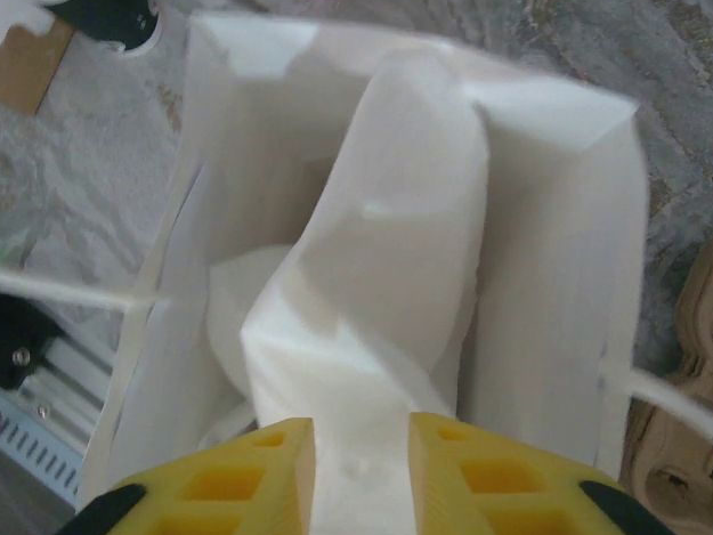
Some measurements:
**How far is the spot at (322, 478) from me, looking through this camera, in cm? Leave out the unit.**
13.2

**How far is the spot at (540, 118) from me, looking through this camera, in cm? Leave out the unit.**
11.2

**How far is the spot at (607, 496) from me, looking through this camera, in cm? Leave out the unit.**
5.9

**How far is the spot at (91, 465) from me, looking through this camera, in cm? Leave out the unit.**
11.4

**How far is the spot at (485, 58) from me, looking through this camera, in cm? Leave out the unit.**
10.7

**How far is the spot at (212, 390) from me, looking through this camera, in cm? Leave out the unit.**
17.6

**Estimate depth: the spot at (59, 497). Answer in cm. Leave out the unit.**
39.2

